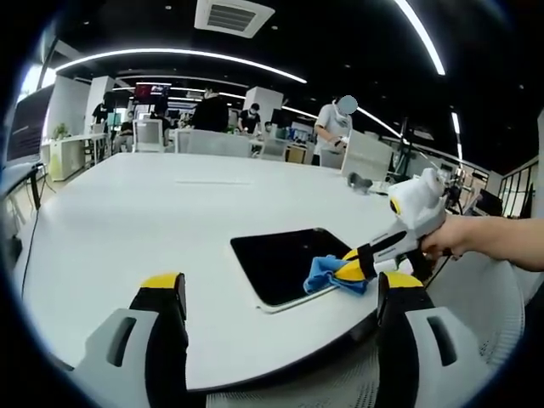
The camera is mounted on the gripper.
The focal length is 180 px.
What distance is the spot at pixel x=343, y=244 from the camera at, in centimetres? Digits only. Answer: 37.8
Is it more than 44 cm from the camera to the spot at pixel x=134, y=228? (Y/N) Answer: N
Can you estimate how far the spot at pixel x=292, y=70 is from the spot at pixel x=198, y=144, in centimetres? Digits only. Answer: 450.0
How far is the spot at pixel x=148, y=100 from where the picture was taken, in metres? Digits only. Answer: 1.852
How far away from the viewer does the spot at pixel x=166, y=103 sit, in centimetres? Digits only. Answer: 187.1
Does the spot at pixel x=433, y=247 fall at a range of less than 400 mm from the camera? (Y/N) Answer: Y
